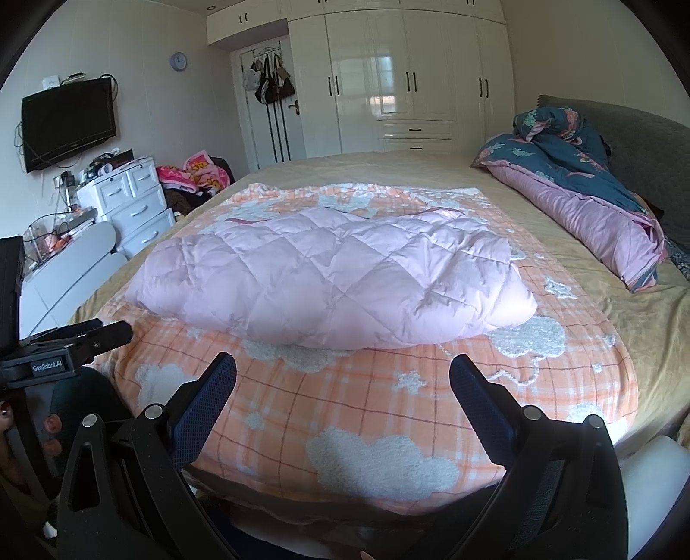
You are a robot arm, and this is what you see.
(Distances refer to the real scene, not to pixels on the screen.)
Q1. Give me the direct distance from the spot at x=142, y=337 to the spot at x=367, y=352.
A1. ~378 millimetres

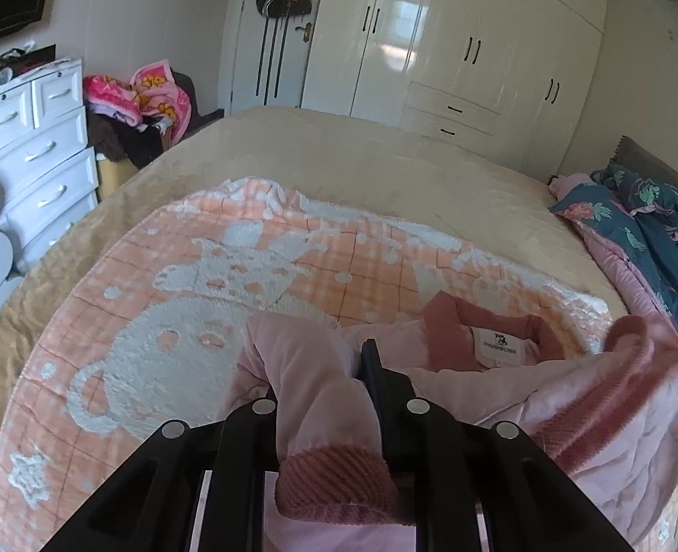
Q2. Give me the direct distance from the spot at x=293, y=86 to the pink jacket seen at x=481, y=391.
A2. ~2953 millimetres

